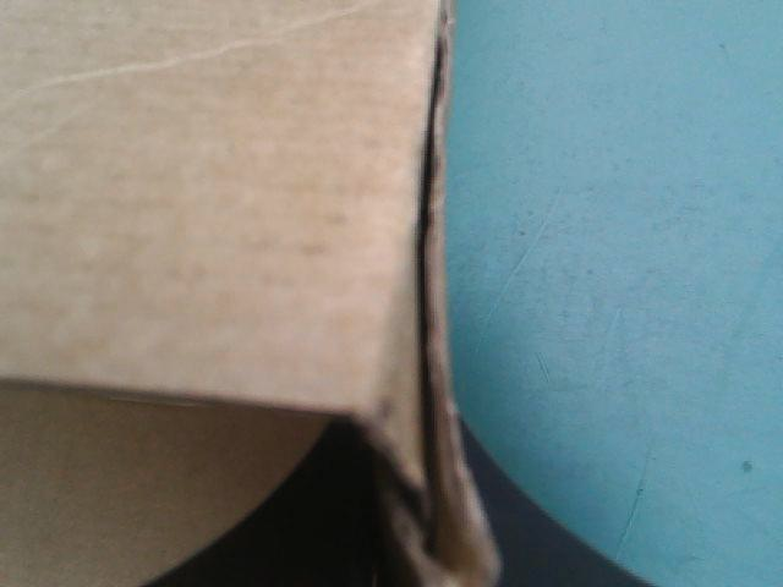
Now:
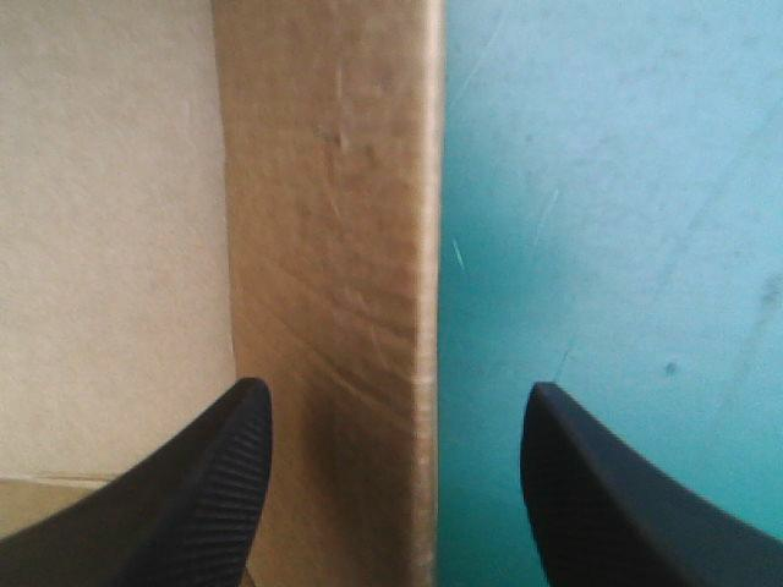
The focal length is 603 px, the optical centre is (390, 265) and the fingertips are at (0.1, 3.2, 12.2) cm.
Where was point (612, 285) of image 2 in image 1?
[678, 388]
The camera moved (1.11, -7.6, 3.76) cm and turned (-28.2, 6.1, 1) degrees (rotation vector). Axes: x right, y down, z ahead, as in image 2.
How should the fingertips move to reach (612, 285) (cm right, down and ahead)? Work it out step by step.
Match in image 1: (678, 388)
Lens distortion: small
With the camera's turn undone = (678, 388) rotated by (28.2, -6.1, -1) degrees = (607, 81)
Disparity in y = 81 - 285 = -204 px
Pixels from centre = 81 - 265 = -184 px
Depth = (focal length · move down - pixels from centre · move ahead) / disparity = (603 · (-7.6) - (-184) · 3.76) / (-204) = (-4582.8 - (-691.84)) / (-204) = -3890.96 / (-204) = 19.1 cm
Right of the camera = (x - centre x) · depth / focal length = (612 - 390) · 19.1 / 603 = 7.0 cm
Down from the camera = (y - centre y) · depth / focal length = (285 - 265) · 19.1 / 603 = 0.6 cm
From the fingertips = (right, down, depth) - fingertips = (7.0, 0.6, 19.1) - (0.1, 3.2, 12.2) = (6.9, -2.6, 6.9) cm
Between the fingers? no
